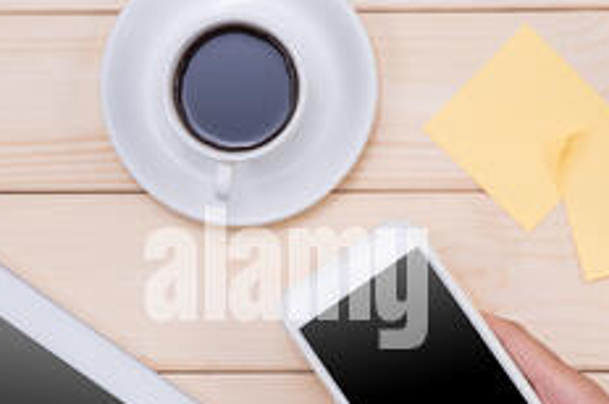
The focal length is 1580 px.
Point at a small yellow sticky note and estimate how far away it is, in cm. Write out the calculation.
Location: (518, 124)
Endpoints: (494, 198), (544, 43)
Span in pixels = √((544 - 494)² + (198 - 43)²) = 163 px
True span ≈ 8.5 cm
Depth = focal length × true span / span in pixels = 1580 × 8.5 / 163 = 82.4 cm
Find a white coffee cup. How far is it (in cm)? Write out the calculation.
Location: (232, 156)
Endpoints: (219, 203), (242, 17)
Span in pixels = √((242 - 219)² + (203 - 17)²) = 187 px
True span ≈ 9.3 cm
Depth = focal length × true span / span in pixels = 1580 × 9.3 / 187 = 78.6 cm
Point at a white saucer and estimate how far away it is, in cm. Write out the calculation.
Location: (311, 51)
Endpoints: (119, 17), (363, 148)
Span in pixels = √((363 - 119)² + (148 - 17)²) = 277 px
True span ≈ 14.2 cm
Depth = focal length × true span / span in pixels = 1580 × 14.2 / 277 = 81.0 cm
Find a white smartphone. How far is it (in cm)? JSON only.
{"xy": [423, 386], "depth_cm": 79.0}
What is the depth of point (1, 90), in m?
0.824
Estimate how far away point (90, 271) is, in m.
0.819
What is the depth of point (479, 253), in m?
0.821
